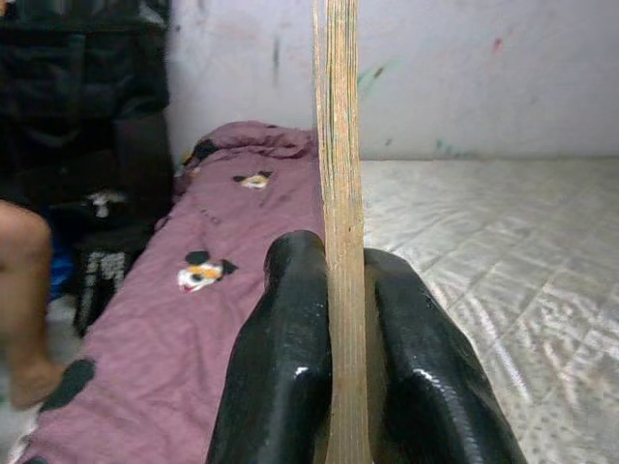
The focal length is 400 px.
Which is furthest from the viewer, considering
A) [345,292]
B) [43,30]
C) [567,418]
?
[43,30]

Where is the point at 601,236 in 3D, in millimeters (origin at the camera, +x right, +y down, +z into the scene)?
(691, 12, 932)

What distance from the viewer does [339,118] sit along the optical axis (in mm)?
81

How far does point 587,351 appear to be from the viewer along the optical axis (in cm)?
61.0

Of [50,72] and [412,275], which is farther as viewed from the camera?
[50,72]

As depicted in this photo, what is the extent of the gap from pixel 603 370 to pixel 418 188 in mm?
713

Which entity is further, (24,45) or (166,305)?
(24,45)

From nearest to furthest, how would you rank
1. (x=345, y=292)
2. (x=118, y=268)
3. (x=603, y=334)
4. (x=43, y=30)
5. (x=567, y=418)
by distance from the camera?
(x=345, y=292), (x=567, y=418), (x=603, y=334), (x=43, y=30), (x=118, y=268)

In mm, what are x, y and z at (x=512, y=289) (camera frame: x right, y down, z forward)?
(386, 112, 751)

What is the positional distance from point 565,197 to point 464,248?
49.1 cm

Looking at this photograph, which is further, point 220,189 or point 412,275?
point 220,189

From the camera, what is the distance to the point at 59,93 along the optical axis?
930 mm

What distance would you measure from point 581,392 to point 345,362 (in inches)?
24.86

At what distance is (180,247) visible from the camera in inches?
34.50

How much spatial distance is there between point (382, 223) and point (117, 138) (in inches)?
28.66

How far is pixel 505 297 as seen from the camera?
0.731 meters

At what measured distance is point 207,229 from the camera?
3.080 ft

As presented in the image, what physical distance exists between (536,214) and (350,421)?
1136mm

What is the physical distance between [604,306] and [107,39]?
3.861 feet

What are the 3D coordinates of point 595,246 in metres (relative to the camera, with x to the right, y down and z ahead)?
(0.648, 0.034, 0.891)

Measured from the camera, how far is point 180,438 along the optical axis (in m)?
0.473

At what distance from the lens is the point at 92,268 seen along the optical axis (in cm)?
108.7

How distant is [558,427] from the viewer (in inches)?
19.63
